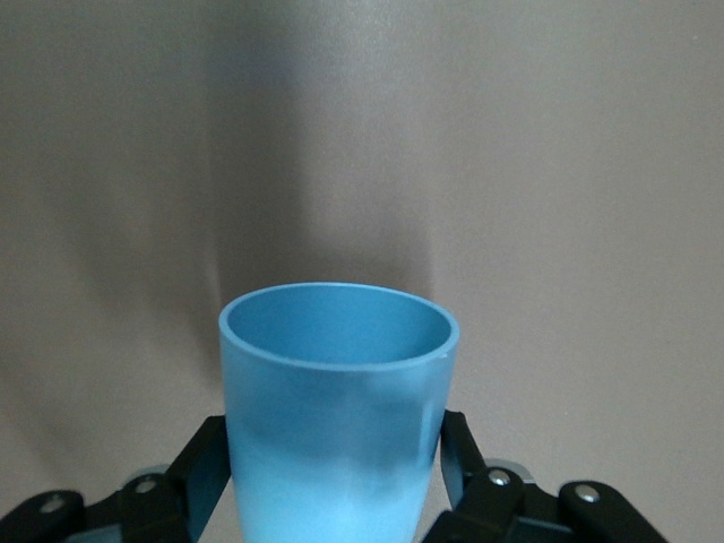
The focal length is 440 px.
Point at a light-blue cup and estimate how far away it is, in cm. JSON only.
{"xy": [337, 368], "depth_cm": 11.5}
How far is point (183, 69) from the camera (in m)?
0.171
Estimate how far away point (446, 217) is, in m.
0.187
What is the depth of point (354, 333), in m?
0.179
